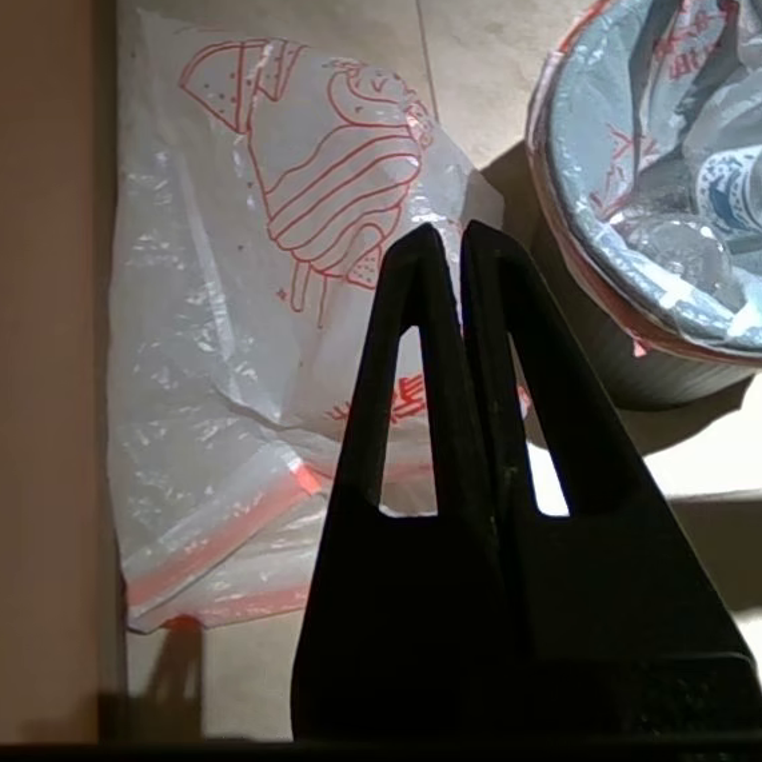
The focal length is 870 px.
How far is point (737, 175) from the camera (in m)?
0.535
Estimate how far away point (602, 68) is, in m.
0.526
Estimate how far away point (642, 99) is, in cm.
55.2
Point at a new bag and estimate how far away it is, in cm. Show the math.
Pixel: (242, 336)
Opposite edges: (281, 612), (305, 44)
Size in the image = √((305 - 281)² + (612 - 44)²) = 569 px
True size ≈ 41.9 cm
Depth = focal length · true size / size in the image = 870 · 41.9 / 569 = 64.1 cm
